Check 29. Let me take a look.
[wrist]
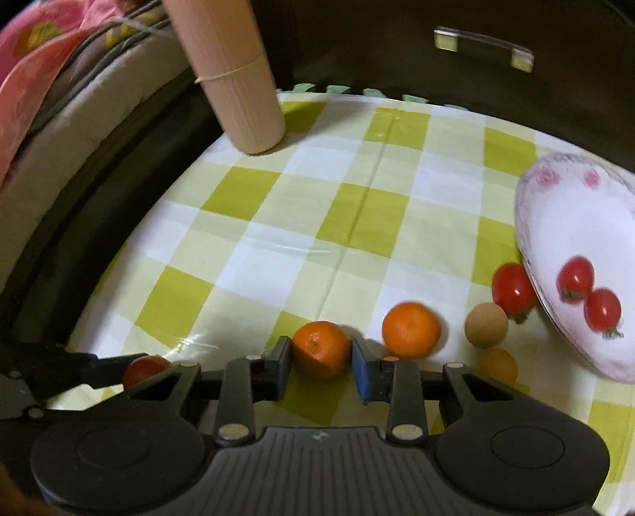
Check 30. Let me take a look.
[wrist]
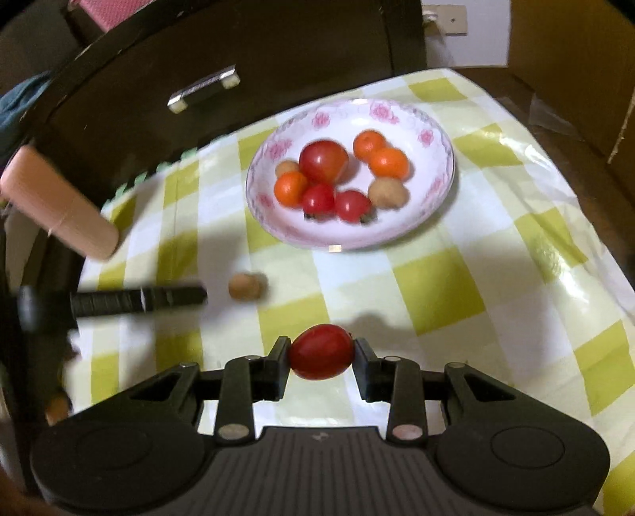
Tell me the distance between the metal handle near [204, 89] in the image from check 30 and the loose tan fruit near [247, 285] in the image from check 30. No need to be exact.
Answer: About 241 mm
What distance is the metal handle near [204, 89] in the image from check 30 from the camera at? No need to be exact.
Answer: About 276 mm
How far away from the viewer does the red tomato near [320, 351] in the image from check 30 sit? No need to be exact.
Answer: About 131 mm
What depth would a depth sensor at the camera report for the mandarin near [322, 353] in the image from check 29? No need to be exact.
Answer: About 133 mm
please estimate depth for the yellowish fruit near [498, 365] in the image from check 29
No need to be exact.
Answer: About 134 mm
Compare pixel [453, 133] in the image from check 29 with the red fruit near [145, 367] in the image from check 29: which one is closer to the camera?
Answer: The red fruit near [145, 367] in the image from check 29
